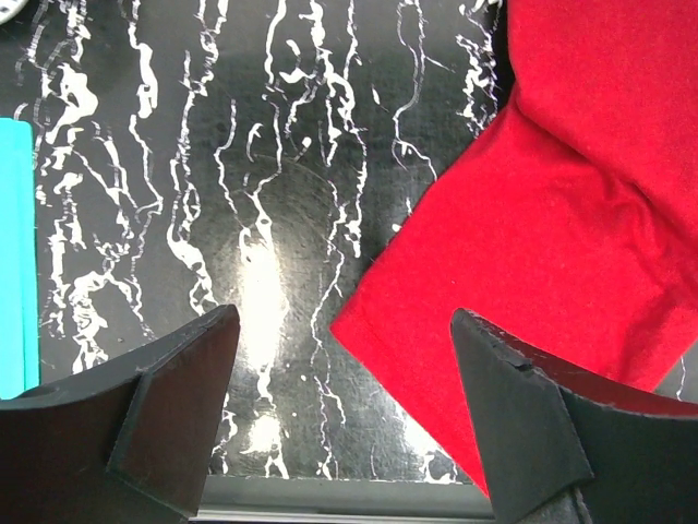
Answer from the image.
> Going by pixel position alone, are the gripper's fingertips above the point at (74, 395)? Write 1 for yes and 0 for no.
1
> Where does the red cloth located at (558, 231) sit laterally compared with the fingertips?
148 millimeters right
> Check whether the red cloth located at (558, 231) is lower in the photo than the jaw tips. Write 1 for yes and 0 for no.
0
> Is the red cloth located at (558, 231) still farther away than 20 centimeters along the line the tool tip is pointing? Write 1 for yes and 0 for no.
0
